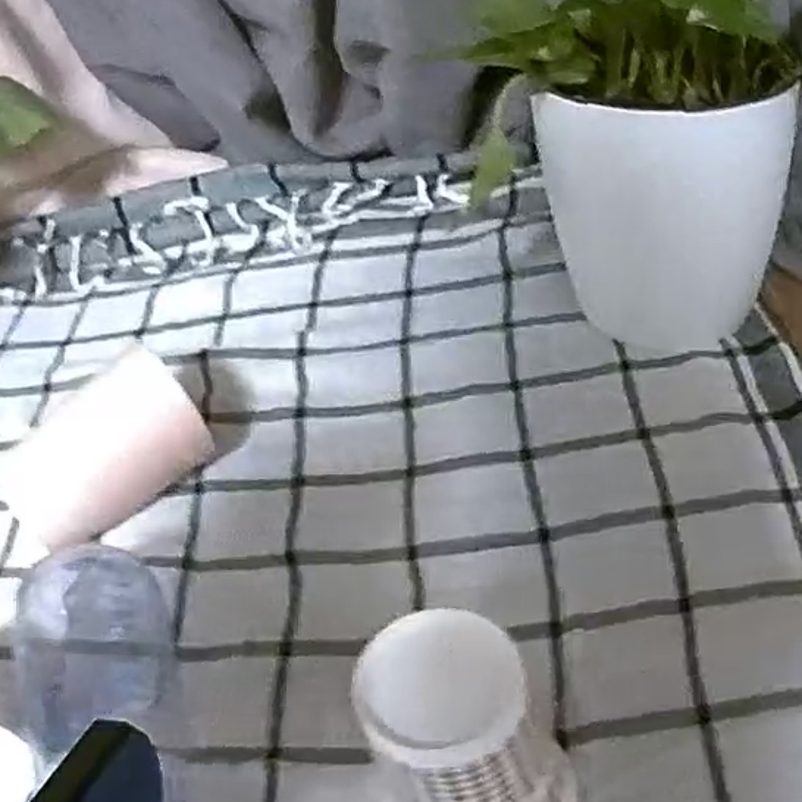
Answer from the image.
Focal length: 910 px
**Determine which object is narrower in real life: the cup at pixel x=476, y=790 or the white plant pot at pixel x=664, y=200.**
cup

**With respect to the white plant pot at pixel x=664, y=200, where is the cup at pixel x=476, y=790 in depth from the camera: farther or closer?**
closer

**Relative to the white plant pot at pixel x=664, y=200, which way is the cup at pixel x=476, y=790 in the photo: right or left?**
left

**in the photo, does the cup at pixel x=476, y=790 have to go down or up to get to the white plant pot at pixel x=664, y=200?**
up

